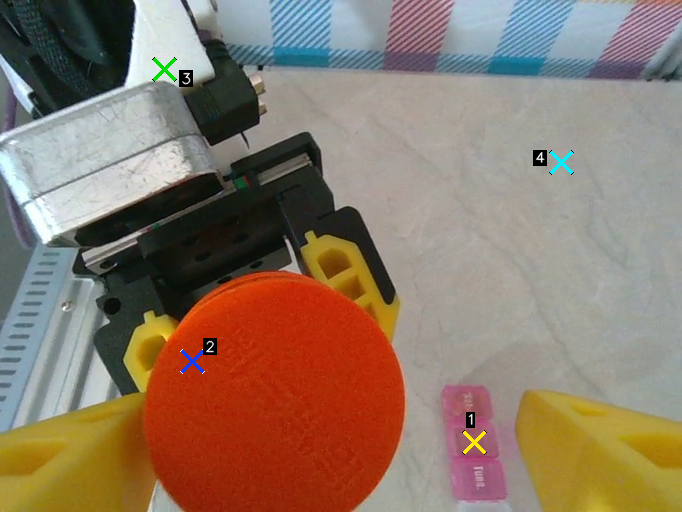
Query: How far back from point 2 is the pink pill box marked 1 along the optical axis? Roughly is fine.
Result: 262mm
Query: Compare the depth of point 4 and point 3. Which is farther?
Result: point 4
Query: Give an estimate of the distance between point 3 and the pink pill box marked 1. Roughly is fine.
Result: 340mm
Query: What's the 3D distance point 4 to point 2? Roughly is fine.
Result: 570mm
